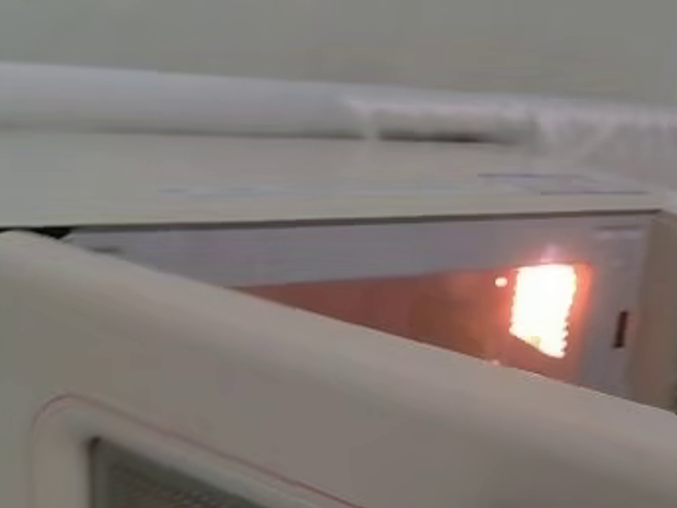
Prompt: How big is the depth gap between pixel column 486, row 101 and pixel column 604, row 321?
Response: 27.5 cm

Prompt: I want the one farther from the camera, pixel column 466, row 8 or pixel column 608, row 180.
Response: Pixel column 466, row 8

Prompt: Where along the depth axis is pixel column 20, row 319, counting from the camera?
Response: 25.8 cm

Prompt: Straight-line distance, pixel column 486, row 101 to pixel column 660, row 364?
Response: 33.8 cm

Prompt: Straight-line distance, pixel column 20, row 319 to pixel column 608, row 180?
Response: 40.6 cm

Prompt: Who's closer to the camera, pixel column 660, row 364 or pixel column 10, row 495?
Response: Pixel column 10, row 495

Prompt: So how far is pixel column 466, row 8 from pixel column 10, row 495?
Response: 68.2 cm

